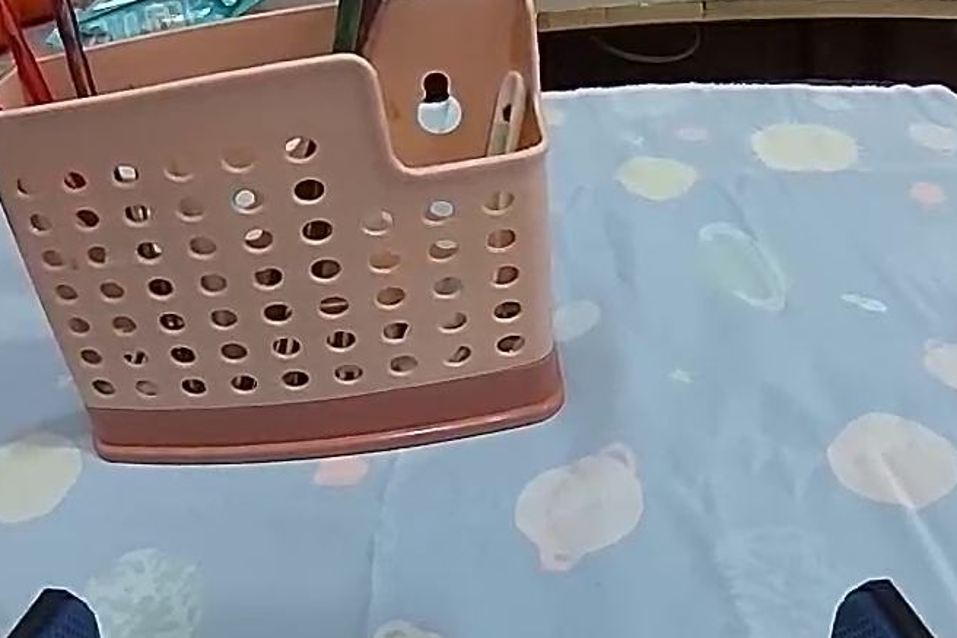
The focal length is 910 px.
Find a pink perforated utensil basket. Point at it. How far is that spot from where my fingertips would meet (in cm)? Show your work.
Where the fingertips would meet: pixel (474, 596), depth ~ 12.9 cm
Pink perforated utensil basket: pixel (279, 244), depth ~ 27.9 cm
Forward = object depth - fingertip depth = 27.9 - 12.9 = 15.0 cm
Right of the fingertips ~ -6.0 cm
Down from the fingertips ~ -6.8 cm
Distance = sqrt(forward**2 + right**2 + down**2) = sqrt(15.0**2 + (-6.0)**2 + (-6.8)**2) = 17.5 cm
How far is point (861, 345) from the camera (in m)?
0.34
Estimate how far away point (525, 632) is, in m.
0.26
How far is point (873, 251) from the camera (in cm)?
38.5
